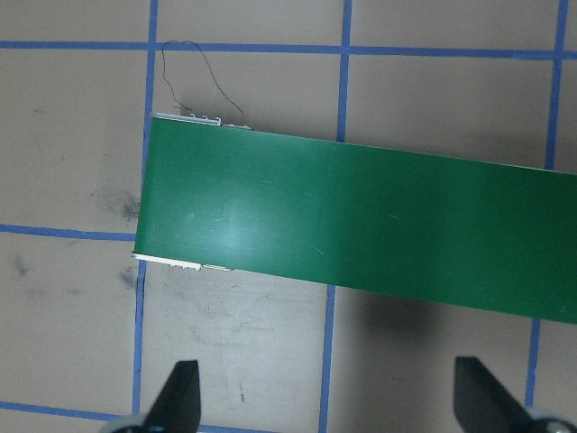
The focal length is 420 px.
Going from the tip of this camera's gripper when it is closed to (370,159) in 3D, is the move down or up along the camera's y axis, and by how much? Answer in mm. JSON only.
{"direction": "up", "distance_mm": 118}

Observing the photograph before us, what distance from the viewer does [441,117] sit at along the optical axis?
494 millimetres

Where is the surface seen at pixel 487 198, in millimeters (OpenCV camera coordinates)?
(201, -17, 430)

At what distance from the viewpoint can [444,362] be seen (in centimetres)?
50.2

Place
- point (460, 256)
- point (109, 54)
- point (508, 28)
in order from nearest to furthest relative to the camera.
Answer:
1. point (460, 256)
2. point (508, 28)
3. point (109, 54)

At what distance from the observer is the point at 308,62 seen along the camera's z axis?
0.506 metres

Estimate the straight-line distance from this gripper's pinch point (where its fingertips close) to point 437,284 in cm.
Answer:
30.5

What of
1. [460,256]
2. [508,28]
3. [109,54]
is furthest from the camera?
[109,54]

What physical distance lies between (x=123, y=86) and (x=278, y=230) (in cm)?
28.2

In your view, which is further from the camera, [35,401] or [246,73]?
[35,401]

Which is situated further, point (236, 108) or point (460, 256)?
point (236, 108)

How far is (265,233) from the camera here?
17.49 inches

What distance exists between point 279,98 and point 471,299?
316 millimetres

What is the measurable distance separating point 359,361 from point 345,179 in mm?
230

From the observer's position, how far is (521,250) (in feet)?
1.396

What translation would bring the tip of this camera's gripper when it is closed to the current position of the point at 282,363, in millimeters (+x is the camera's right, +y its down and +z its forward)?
(-24, 126, 360)

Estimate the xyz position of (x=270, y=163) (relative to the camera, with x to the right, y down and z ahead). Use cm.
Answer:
(-2.4, -5.6, 44.5)

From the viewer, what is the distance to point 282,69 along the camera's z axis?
0.509 meters

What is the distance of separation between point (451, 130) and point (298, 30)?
0.219 meters

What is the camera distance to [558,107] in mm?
482

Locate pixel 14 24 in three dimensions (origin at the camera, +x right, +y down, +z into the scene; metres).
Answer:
(-0.362, -0.249, 0.539)

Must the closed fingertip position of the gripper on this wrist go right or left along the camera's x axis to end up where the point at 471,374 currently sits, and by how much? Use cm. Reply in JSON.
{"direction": "right", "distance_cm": 4.5}

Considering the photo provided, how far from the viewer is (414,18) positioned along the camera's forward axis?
1.619 feet

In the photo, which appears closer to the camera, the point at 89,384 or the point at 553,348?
the point at 553,348

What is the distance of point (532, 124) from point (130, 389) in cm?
59.4

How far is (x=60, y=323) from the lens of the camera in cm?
54.5

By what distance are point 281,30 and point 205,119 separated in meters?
0.159
